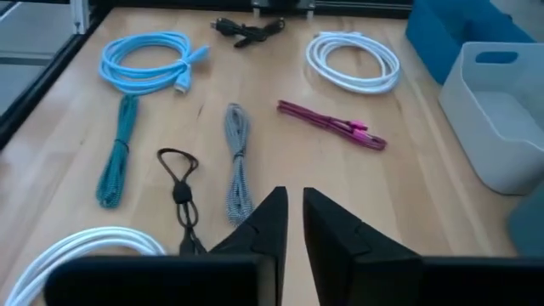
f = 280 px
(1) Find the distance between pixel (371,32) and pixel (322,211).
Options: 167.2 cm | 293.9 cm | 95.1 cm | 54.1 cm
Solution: 54.1 cm
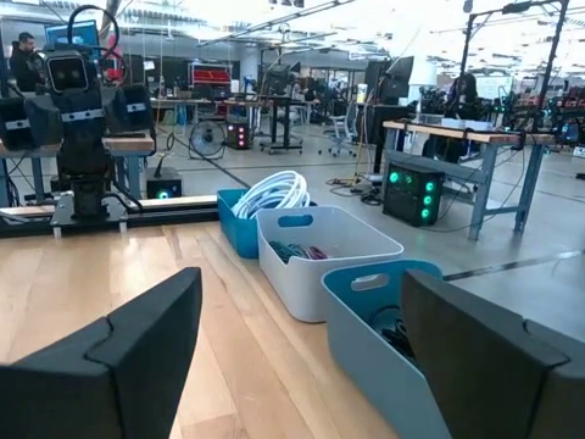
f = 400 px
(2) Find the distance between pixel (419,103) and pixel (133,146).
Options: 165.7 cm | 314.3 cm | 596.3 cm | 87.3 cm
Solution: 314.3 cm
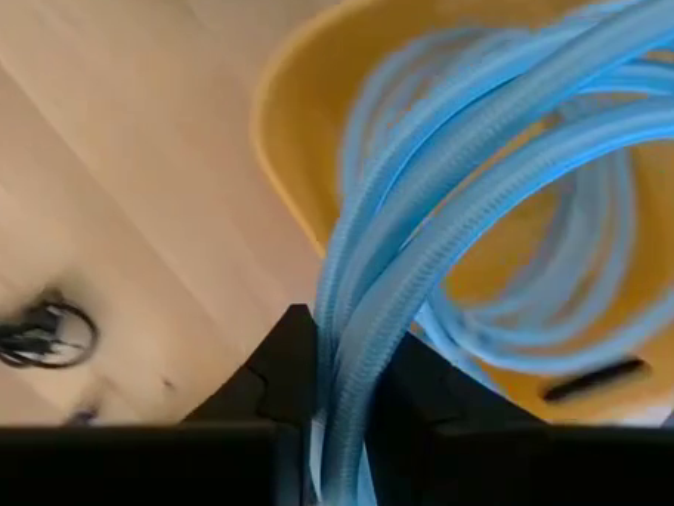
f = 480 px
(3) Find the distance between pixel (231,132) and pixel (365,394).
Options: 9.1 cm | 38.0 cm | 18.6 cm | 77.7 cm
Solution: 18.6 cm
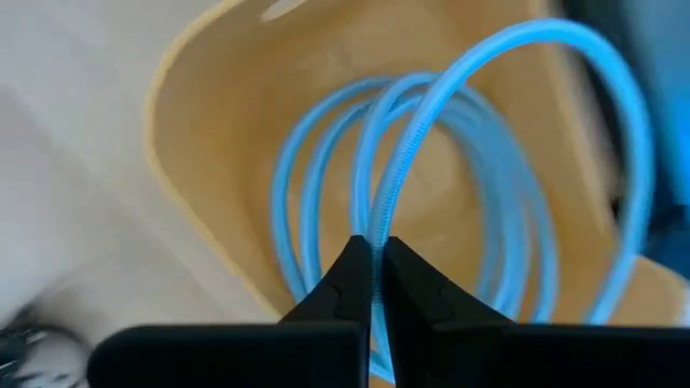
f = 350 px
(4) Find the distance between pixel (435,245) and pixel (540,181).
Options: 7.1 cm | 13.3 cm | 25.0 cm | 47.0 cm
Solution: 7.1 cm
